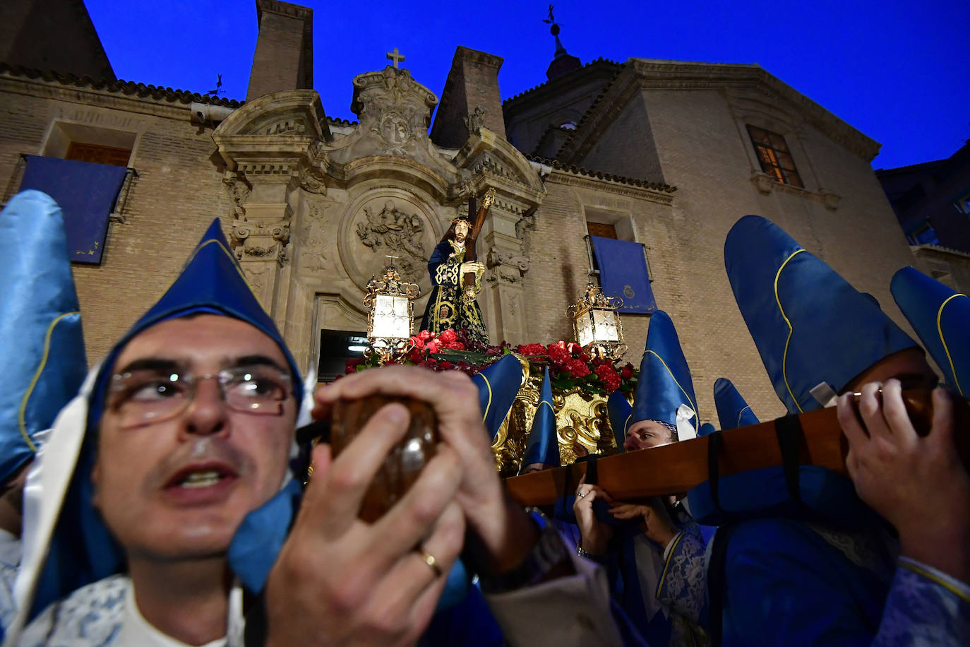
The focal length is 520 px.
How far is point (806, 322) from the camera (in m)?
0.525
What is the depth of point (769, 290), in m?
0.564
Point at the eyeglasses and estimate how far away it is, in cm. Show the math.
Location: (181, 389)
Edges: (108, 399), (288, 387)
Apparent size = √((288 - 108)² + (399 - 387)²) = 180 px
Physical size ≈ 13.8 cm
Depth = focal length · physical size / apparent size = 520 · 13.8 / 180 = 39.9 cm
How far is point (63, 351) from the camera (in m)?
0.482
